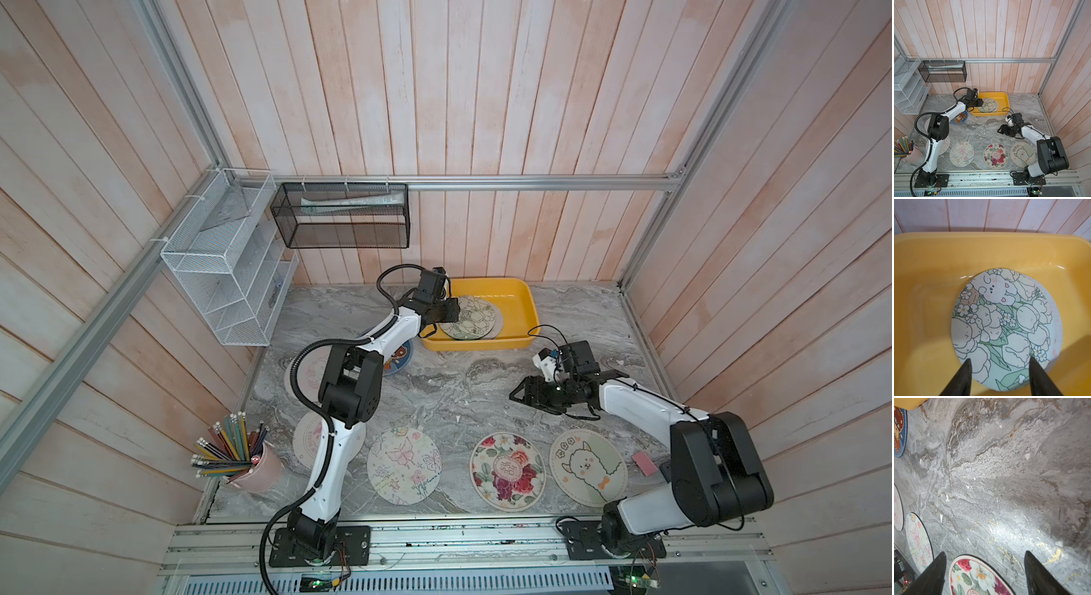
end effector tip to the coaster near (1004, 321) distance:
3.5 in.
